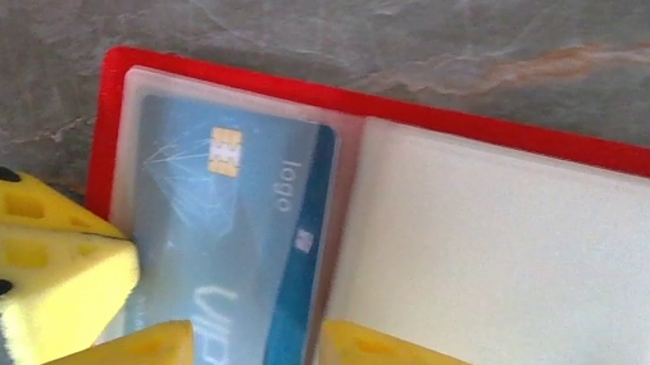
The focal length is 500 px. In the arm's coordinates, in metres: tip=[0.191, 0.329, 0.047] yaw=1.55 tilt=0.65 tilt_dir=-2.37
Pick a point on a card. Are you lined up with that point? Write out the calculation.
Card: pixel (232, 182)
Where the gripper would land if lowered vertically: (305, 310)
Error right in the image ≈ -0.018 m
Error up in the image ≈ 0.029 m
Image right, in the arm's axes = (cos(yaw), sin(yaw)) = (cos(1.55), sin(1.55)) = (0.021, 1.000)
Image up, in the arm's axes = (-sin(yaw), cos(yaw)) = (-1.000, 0.021)
Move = error right · image right + error up · image up = -0.018 · (0.021, 1.000) + 0.029 · (-1.000, 0.021) = (-0.029, -0.017) m
Target = tip + move = (0.191, 0.329) + (-0.029, -0.017) = (0.162, 0.312) m
Distance to move = √((-0.029)² + (-0.017)²) = 0.034 m
Lined up (within 0.02 m)? 0.034 ≥ 0.02, so no
